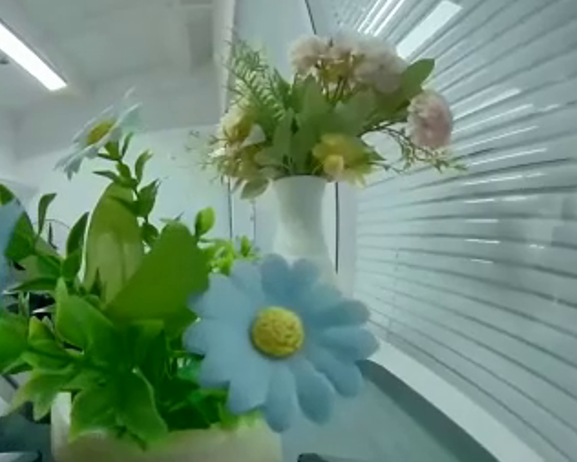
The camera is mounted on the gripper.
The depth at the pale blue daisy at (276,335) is 7.1 centimeters.
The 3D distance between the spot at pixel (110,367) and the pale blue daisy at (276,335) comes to 4.7 centimeters.
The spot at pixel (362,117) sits 25.8 centimeters from the camera.
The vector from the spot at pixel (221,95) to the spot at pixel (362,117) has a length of 292.0 centimeters.
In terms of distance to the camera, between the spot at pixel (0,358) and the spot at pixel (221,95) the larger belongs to the spot at pixel (221,95).
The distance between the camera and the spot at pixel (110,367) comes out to 5.7 centimeters.
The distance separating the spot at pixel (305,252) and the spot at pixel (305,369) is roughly 21.3 centimeters.
